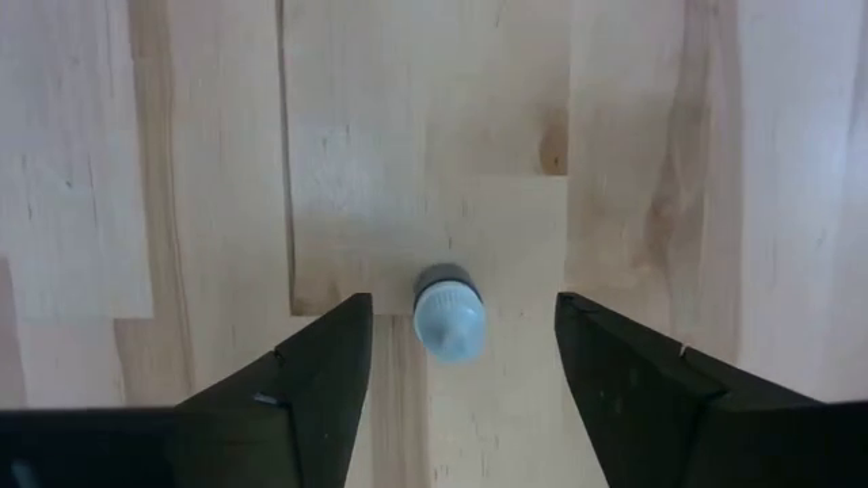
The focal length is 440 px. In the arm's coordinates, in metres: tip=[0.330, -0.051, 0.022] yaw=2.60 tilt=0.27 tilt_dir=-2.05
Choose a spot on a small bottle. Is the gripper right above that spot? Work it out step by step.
Small bottle: pixel (450, 309)
Going straight down, the gripper lands at: (473, 317)
Offset right in the image ≈ -0.005 m
Offset up in the image ≈ 0.003 m
Image right, in the arm's axes = (cos(yaw), sin(yaw)) = (cos(2.60), sin(2.60)) = (-0.857, 0.516)
Image up, in the arm's axes = (-sin(yaw), cos(yaw)) = (-0.516, -0.857)
Move = offset right × image right + offset up × image up = -0.005 × (-0.857, 0.516) + 0.003 × (-0.516, -0.857) = (0.003, -0.005) m
New position = tip + move = (0.330, -0.051) + (0.003, -0.005) = (0.333, -0.056) m
Length of the move = √(0.003² + (-0.005)²) = 0.006 m
Lined up (within 0.02 m)? 0.006 < 0.02, so yes
